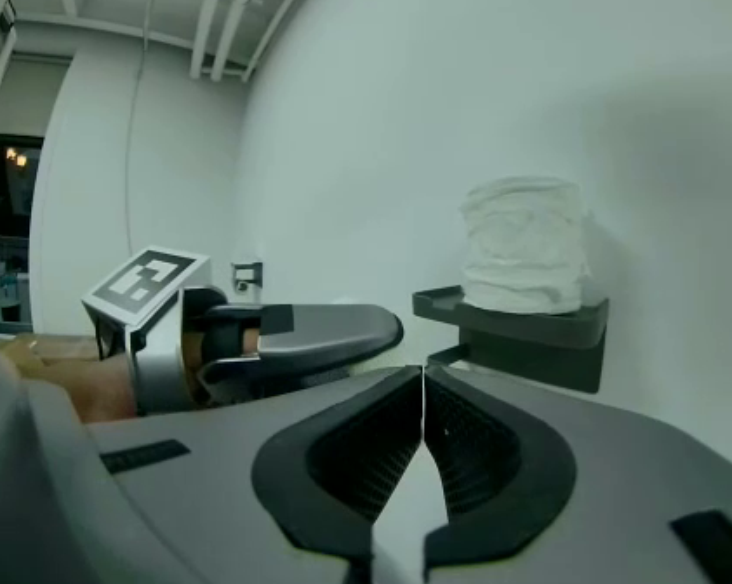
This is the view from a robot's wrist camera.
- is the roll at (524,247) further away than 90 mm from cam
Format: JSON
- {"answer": true}
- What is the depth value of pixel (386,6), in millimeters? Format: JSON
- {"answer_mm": 381}
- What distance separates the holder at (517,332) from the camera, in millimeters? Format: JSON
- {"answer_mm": 168}
